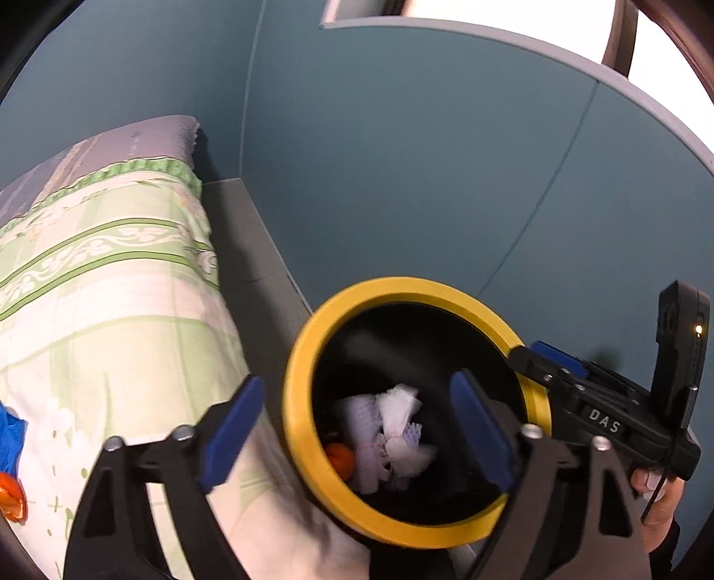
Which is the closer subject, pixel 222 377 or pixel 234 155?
pixel 222 377

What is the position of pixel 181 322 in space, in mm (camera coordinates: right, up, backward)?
(-179, -19, -238)

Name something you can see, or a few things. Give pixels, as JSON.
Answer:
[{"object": "scraps", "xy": [11, 464]}]

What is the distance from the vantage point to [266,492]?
0.17 metres

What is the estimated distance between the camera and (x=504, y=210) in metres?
0.29

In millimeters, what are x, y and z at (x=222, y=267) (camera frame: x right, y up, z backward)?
(-522, 139, -959)

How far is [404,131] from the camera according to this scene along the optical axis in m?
0.38

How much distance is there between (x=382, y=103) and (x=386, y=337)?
0.40 meters

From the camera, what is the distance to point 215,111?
1023 millimetres

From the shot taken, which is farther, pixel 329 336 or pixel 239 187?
pixel 239 187

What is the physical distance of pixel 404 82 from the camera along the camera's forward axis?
1.105 ft

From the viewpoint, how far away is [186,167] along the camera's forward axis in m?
0.54

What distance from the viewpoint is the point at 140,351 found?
0.620 feet

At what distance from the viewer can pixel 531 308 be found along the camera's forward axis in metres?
0.30

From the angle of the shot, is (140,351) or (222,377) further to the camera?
(222,377)

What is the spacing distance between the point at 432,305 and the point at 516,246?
132 millimetres

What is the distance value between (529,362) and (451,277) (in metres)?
0.25

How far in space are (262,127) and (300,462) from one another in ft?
3.93
